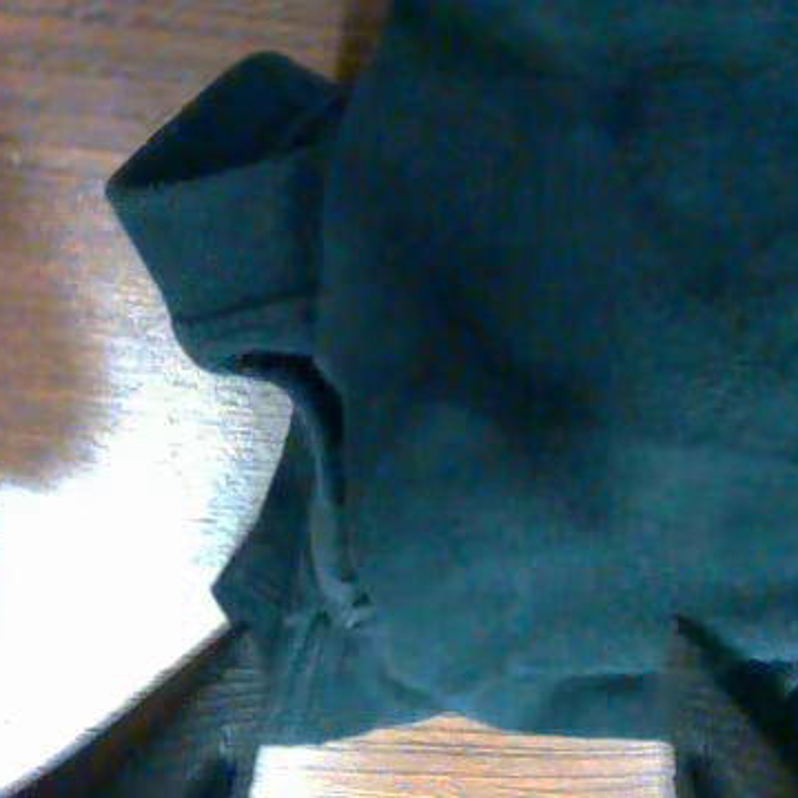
How far apart sideways are the gripper tips and the dark cloth seen at (690,280), and in what direction?
1. left: 1.5 inches 2. right: 1.5 inches
Answer: 2
camera image wise should i go up or down to be aiming at the dark cloth seen at (690,280)
1. up 2. down
Answer: 1
Is the dark cloth seen at (690,280) beyond where the jaws end up after a 1.2 inches advance along their pointing direction?
1. No 2. Yes
Answer: 2
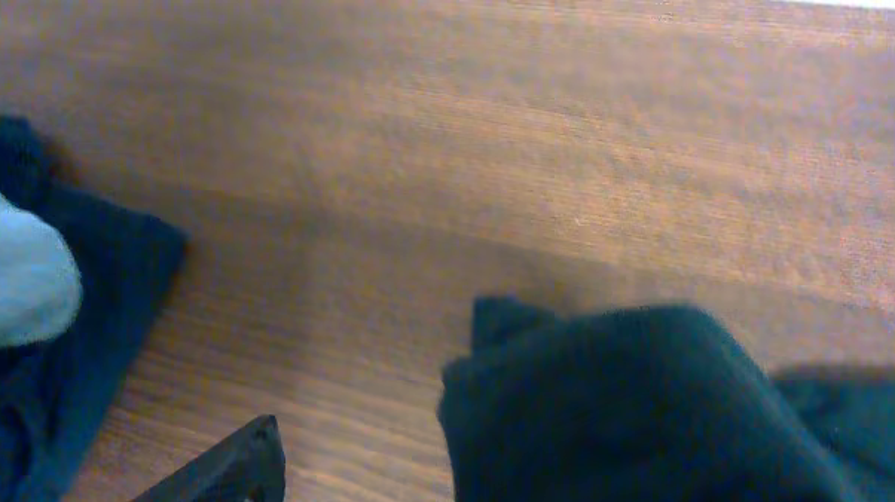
How far apart sideways are the gripper tips and the dark cloth seen at (51,380), and in what direction?
1. left: 5.4 inches 2. right: 5.4 inches
Answer: 1
Is the dark cloth seen at (51,380) beyond where the jaws end up after a 4 inches advance along their pointing direction?
1. No 2. Yes
Answer: 1
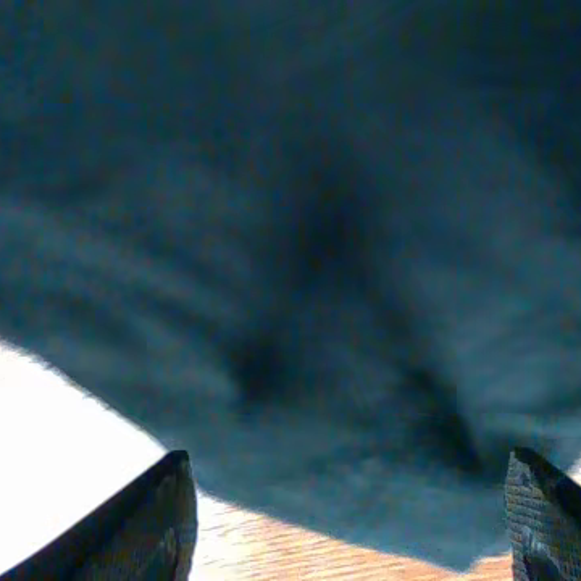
Is the dark cloth seen at (373,231) beyond where the jaws end up after a 2 inches advance along their pointing direction?
1. Yes 2. No
Answer: 2
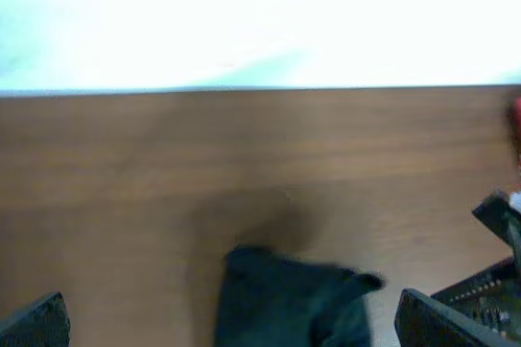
Is the dark cloth seen at (292,330) beyond where the jaws end up after a 12 inches advance along their pointing direction?
1. No 2. Yes
Answer: 1
